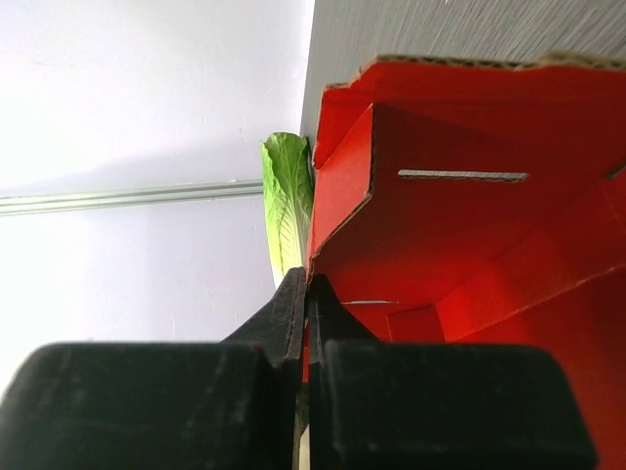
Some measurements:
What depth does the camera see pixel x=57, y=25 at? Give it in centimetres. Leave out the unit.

46.7

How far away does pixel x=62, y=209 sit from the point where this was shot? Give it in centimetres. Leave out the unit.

83.9

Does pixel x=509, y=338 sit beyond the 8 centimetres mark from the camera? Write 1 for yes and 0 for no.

1

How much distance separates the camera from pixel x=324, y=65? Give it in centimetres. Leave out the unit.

43.8

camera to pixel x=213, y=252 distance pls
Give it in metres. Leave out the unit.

0.869

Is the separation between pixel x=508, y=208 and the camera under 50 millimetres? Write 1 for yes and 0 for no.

0

